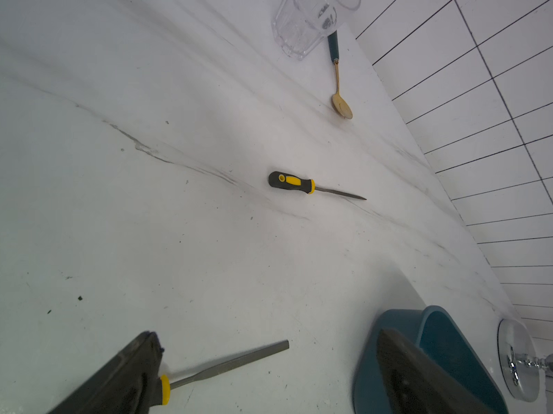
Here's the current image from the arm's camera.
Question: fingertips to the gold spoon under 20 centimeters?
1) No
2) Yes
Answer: 1

